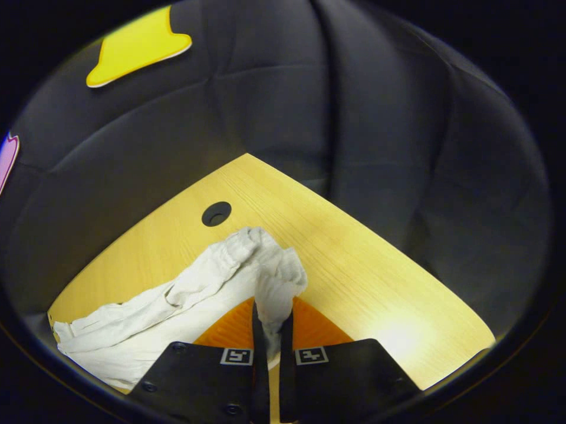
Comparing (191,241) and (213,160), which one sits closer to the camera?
(191,241)

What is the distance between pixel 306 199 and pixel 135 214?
1.171ft

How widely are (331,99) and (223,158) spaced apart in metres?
0.280

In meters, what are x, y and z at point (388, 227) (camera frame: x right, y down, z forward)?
(0.277, 0.042, 0.436)

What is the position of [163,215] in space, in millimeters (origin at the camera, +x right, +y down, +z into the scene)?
(-243, 6, 331)

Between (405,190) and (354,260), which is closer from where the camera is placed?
(354,260)

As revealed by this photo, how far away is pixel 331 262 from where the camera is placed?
189mm

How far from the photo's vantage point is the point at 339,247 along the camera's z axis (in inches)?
7.94

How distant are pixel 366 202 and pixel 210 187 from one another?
36.1 centimetres

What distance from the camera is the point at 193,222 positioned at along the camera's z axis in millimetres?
289

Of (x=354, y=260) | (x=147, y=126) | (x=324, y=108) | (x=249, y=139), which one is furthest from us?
(x=249, y=139)

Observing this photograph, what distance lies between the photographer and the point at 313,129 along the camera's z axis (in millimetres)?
380

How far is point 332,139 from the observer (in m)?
0.390

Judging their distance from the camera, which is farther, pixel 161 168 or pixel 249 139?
pixel 249 139

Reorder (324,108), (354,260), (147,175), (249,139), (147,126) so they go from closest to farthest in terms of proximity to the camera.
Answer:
(354,260) < (147,126) < (147,175) < (324,108) < (249,139)

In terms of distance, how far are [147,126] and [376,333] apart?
433mm

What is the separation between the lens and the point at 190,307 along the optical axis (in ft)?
0.503

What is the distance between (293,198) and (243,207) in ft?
0.263

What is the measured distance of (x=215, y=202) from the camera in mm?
318

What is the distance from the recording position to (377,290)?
15.3 centimetres

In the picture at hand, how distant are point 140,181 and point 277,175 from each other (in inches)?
10.56

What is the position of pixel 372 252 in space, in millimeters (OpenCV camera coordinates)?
(99, 50, 186)

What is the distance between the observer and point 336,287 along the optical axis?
0.167 m
